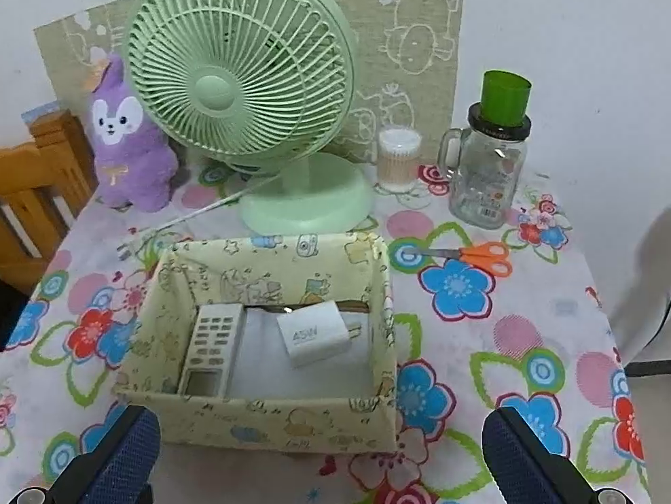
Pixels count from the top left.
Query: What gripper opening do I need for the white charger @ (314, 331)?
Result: 5.5 centimeters
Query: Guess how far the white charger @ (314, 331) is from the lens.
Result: 36.3 centimeters
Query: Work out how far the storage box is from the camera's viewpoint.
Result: 36.6 centimeters
